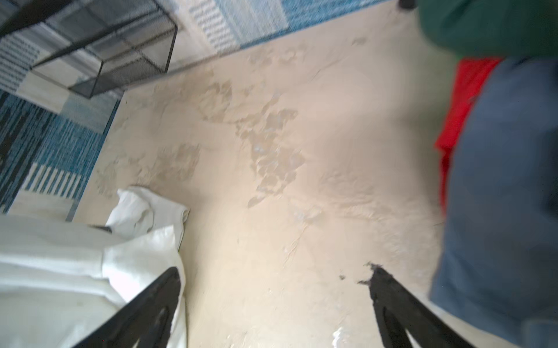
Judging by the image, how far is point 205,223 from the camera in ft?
1.107

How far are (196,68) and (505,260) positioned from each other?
0.615 metres

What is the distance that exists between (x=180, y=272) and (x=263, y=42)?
448 millimetres

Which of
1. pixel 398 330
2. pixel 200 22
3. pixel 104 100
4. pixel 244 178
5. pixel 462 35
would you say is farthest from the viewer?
pixel 104 100

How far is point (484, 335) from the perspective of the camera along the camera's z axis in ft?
0.572

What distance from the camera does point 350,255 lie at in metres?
0.233

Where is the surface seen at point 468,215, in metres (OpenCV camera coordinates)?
(0.155, 0.032, 0.157)

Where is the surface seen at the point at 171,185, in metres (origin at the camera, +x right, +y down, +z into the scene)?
(-0.218, 0.025, 0.408)

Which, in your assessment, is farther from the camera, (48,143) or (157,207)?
(48,143)

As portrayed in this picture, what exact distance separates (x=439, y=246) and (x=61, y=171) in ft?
2.886

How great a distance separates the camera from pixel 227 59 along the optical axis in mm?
467

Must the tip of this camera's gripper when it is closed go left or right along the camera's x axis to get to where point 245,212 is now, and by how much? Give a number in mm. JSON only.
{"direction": "left", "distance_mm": 48}

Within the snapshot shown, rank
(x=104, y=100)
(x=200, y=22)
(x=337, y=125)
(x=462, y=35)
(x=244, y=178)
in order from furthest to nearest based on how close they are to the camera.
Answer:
1. (x=104, y=100)
2. (x=200, y=22)
3. (x=244, y=178)
4. (x=337, y=125)
5. (x=462, y=35)

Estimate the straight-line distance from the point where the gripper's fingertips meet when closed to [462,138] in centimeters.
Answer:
16.0

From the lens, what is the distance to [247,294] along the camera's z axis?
0.270m

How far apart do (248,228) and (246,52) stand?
0.368 meters

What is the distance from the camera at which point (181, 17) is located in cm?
44.2

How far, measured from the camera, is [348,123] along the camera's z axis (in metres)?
0.287

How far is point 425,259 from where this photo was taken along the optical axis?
20.4cm

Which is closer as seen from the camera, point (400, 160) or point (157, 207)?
point (400, 160)

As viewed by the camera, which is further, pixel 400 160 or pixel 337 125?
pixel 337 125

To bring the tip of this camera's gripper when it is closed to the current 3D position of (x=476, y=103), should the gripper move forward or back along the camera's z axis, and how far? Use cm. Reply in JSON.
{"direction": "forward", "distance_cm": 4.0}

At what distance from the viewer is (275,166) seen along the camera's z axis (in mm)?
316

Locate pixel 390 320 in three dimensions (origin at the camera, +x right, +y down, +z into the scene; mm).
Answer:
(48, 59, 83)

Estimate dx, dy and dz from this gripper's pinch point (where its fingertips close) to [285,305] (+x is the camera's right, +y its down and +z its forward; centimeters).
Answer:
(1.3, 10.6, 15.2)

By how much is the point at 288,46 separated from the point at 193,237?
38.5 cm

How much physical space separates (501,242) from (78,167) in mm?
903
